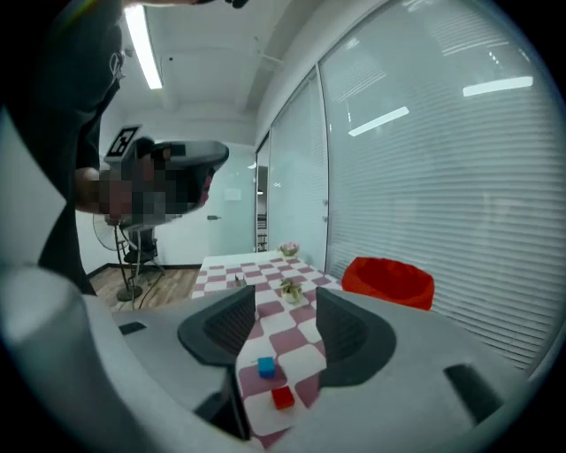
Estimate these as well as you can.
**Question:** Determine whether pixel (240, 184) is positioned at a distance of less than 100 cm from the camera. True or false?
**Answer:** False

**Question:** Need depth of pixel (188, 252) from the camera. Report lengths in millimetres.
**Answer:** Close to 2190 mm.

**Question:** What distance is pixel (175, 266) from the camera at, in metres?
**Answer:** It's 2.122 m away.

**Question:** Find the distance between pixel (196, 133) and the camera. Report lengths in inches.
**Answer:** Its depth is about 85.2 in.

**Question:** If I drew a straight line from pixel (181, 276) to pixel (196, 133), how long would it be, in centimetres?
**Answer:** roughly 283.0 cm

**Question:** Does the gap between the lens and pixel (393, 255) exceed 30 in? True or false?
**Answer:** False

